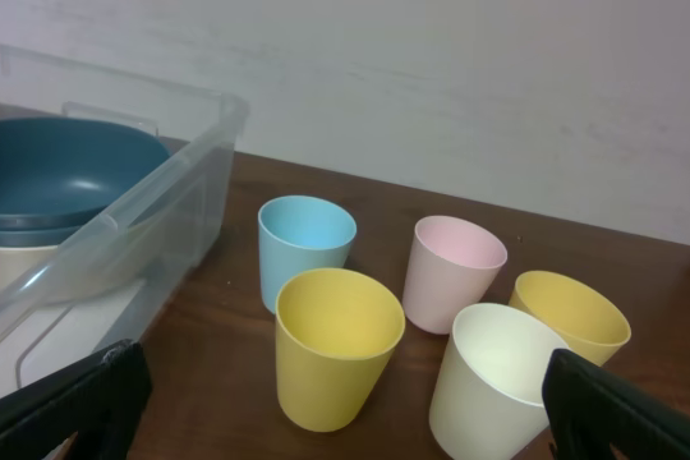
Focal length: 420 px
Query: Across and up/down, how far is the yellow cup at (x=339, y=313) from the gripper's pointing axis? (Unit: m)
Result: 0.002 left / 0.098 down
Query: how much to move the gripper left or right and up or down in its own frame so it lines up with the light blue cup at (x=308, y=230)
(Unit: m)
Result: 0.029 left / 0.078 down
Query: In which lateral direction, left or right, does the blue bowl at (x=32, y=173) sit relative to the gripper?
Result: left
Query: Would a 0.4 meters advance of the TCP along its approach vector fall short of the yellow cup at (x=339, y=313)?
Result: Nope.
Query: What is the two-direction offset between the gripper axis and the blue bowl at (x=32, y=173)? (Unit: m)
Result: 0.264 left / 0.031 down
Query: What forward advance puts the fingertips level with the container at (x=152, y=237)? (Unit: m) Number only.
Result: 0.167
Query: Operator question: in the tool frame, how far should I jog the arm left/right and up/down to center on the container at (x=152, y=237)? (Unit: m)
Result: 0.121 left / 0.044 down
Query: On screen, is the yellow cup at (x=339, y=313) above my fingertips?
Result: Yep.
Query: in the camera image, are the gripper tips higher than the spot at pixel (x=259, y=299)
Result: Nope.
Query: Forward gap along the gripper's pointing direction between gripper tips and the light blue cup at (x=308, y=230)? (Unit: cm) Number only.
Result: 25.1
